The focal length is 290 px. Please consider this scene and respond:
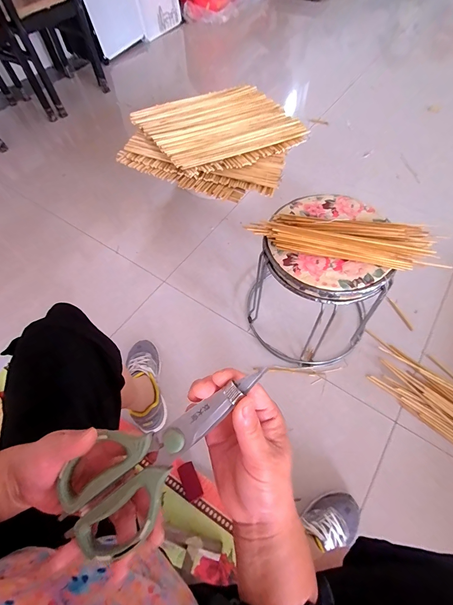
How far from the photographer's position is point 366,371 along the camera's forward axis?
2.627 feet

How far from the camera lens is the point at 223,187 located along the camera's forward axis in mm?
942

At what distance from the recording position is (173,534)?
0.628 metres

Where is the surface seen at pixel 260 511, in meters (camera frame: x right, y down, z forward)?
(0.026, 0.161, 0.224)

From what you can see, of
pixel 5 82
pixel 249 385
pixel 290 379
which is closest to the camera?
pixel 249 385

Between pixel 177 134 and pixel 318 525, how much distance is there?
1.190m

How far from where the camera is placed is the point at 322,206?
681mm

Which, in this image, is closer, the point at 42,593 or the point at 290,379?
the point at 42,593

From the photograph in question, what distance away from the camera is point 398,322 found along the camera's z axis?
0.878 metres

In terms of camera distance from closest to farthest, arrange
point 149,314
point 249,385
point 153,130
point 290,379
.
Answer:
point 249,385 → point 290,379 → point 149,314 → point 153,130

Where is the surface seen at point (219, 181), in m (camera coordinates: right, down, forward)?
(-0.024, -0.399, 0.947)

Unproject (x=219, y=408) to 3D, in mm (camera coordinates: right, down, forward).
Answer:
(-6, 81, 222)

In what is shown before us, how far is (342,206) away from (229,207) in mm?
574

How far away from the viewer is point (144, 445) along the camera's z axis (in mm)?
231

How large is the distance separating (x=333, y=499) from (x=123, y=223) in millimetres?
1836

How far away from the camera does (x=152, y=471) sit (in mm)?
227

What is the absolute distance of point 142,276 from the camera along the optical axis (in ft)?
3.291

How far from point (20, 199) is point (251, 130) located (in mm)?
1418

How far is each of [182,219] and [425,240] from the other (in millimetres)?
846

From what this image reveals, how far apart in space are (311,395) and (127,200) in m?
1.631

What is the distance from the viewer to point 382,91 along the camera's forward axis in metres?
1.438

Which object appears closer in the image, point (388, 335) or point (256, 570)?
point (256, 570)

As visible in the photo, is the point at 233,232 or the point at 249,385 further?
the point at 233,232
